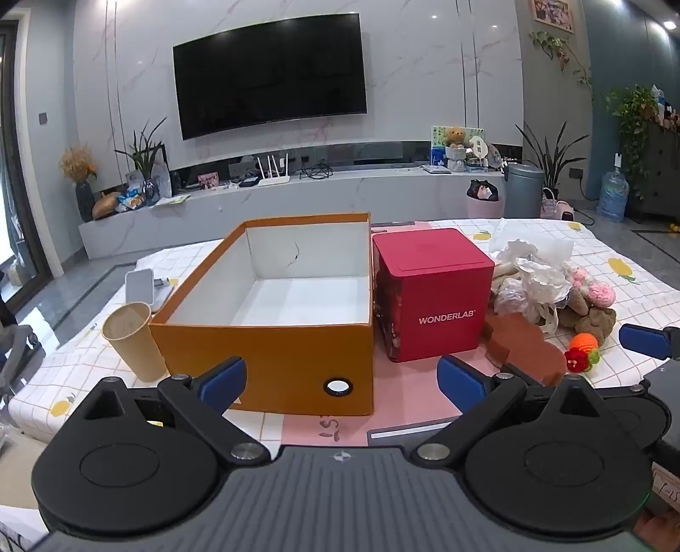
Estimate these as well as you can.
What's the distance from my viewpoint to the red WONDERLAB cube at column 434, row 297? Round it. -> Roughly 31 cm
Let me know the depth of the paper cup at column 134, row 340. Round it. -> Roughly 30 cm
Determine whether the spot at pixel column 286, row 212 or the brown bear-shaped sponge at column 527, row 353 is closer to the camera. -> The brown bear-shaped sponge at column 527, row 353
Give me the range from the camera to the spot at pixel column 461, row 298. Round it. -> Roughly 31 cm
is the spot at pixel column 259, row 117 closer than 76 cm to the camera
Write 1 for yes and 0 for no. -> 0
